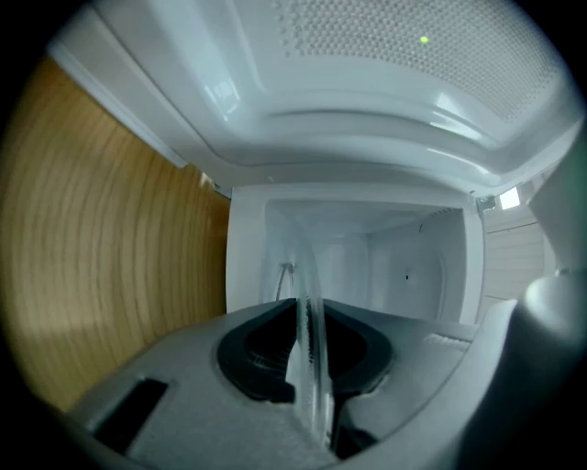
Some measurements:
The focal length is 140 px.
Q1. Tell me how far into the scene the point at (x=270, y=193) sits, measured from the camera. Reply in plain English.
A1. Relative to the camera, the point at (x=270, y=193) sits at a depth of 82mm.

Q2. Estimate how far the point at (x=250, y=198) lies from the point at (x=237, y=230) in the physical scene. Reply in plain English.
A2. The point at (x=237, y=230) and the point at (x=250, y=198) sit about 22mm from each other.

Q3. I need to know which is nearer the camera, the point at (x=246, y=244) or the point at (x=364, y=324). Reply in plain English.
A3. Out of the point at (x=246, y=244) and the point at (x=364, y=324), closest to the camera is the point at (x=364, y=324).

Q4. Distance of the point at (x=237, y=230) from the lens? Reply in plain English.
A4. From the lens, the point at (x=237, y=230) is about 84mm away.

